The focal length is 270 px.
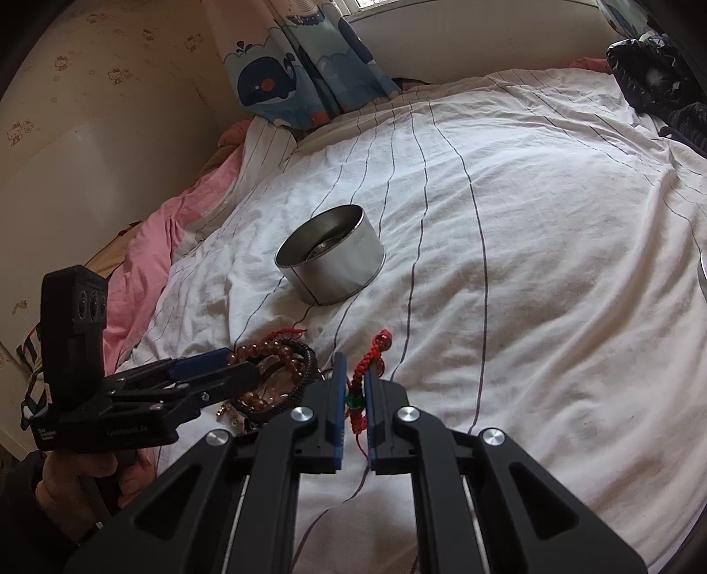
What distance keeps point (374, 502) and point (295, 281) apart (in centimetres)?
19.1

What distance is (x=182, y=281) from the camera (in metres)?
0.404

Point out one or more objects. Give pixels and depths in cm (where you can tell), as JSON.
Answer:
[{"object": "pink blanket", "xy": [146, 274], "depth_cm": 39.1}, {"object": "whale-print curtain", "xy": [283, 75], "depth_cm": 72.2}, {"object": "red braided bracelet", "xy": [380, 347]}]

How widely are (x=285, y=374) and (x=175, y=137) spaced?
122.8cm

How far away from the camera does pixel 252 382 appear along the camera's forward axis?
15.3 cm

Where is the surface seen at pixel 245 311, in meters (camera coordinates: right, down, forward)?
(-0.111, 0.016, 0.259)

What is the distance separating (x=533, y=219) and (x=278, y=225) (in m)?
0.348

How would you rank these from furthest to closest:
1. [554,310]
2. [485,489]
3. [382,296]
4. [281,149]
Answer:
[281,149] → [382,296] → [554,310] → [485,489]

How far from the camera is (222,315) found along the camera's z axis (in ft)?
0.944

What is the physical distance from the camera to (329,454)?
67mm

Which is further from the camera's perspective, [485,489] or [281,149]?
[281,149]

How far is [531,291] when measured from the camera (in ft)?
0.480

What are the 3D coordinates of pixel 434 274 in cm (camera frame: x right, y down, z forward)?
(5.8, -1.6, 19.3)

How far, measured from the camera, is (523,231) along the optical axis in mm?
177

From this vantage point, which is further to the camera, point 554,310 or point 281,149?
point 281,149

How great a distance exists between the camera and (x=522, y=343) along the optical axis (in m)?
0.138

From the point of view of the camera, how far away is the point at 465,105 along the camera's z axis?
1.701ft

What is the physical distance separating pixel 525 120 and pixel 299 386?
0.619 metres
